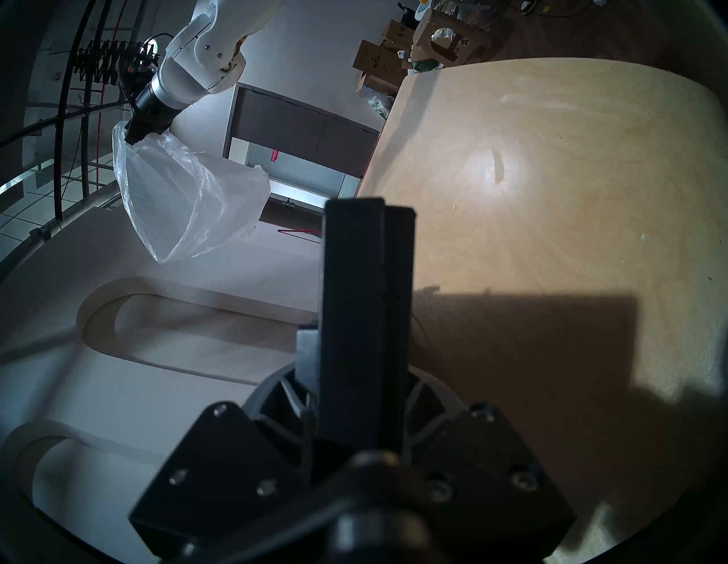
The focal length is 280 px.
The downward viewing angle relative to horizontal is 19 degrees.
